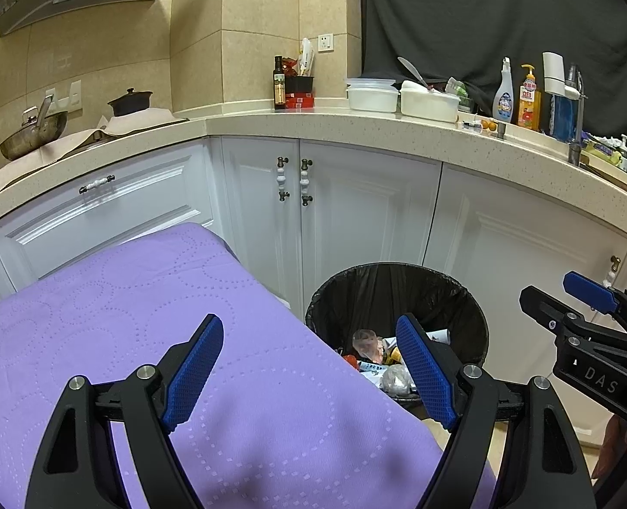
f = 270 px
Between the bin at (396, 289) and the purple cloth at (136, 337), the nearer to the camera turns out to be the purple cloth.
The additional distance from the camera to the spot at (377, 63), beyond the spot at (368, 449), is 76.7 centimetres.
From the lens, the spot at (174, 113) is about 109.0 centimetres away.
